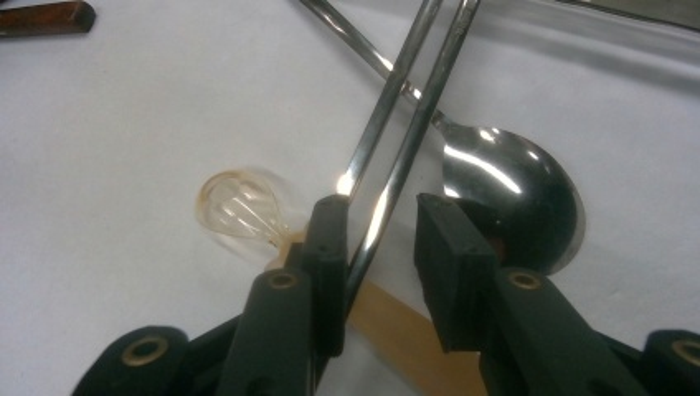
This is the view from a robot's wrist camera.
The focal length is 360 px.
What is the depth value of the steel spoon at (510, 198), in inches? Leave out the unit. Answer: 4.0
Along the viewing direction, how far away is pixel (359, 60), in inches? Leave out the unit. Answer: 6.0
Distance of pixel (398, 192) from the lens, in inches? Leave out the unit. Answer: 4.4
